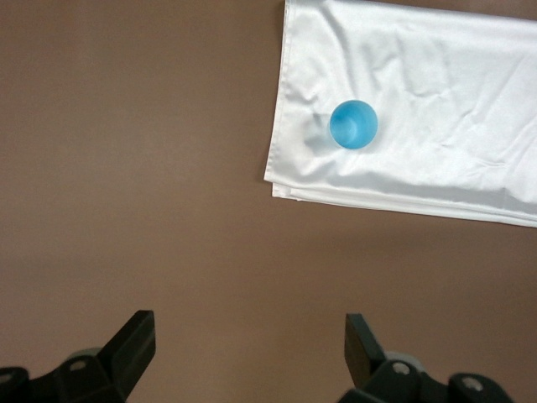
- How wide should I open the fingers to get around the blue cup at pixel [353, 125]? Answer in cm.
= 7.2
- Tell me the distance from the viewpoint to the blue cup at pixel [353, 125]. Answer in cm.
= 49.8
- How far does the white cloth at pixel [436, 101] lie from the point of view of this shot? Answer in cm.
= 57.2
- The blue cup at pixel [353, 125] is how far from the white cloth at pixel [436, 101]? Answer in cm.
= 19.3
